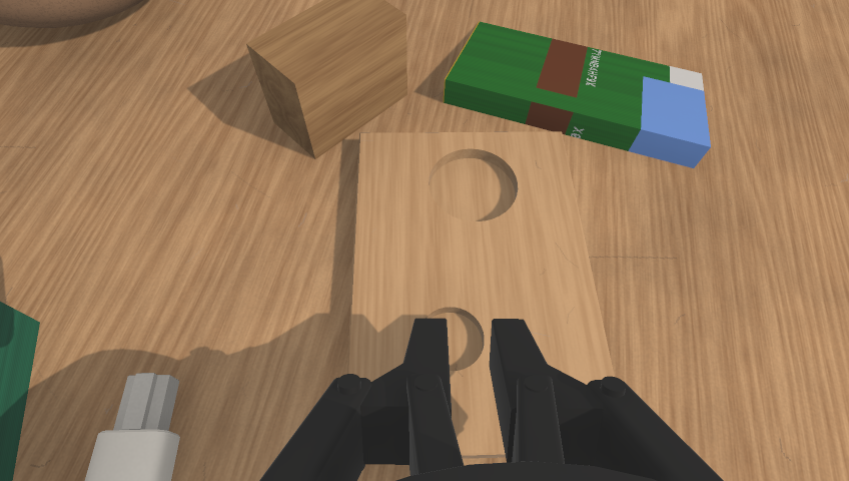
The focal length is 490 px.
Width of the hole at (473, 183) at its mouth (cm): 3
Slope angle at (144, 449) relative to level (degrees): 2
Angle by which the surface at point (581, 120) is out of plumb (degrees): 0
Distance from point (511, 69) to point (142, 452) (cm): 18
